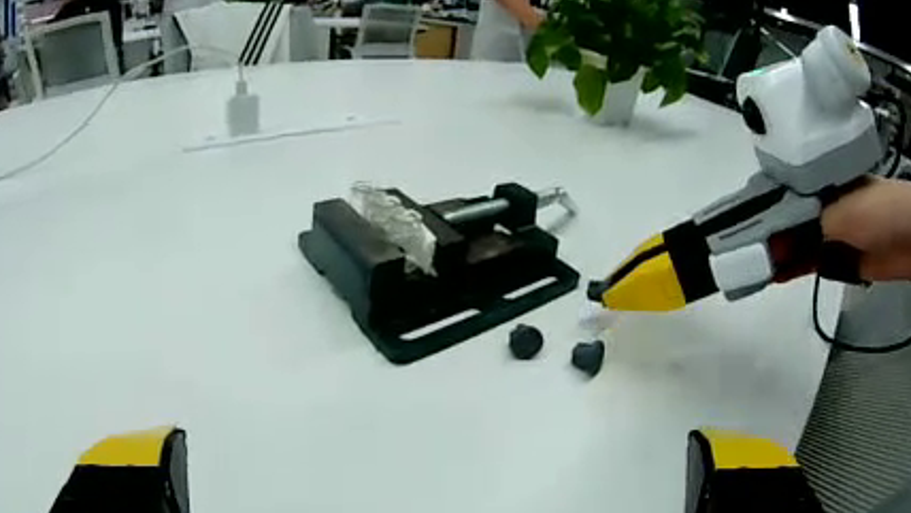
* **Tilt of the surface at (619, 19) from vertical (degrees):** 20
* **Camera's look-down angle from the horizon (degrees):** 31
